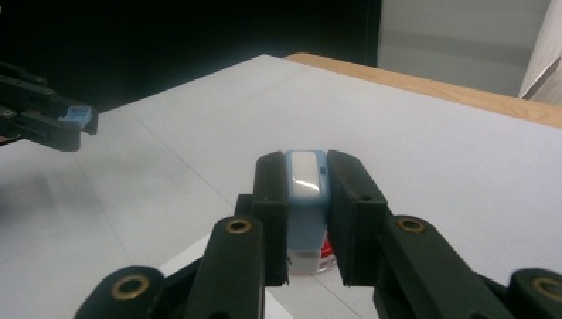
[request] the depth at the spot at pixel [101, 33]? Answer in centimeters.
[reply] 53.9cm
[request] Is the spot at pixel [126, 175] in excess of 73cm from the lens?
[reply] Nope
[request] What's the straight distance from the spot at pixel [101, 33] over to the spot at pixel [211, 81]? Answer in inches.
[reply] 8.5in
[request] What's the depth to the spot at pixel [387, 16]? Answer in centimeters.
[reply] 159.1cm
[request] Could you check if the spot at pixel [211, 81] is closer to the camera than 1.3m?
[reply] Yep
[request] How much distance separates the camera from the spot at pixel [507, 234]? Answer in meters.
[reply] 0.219m
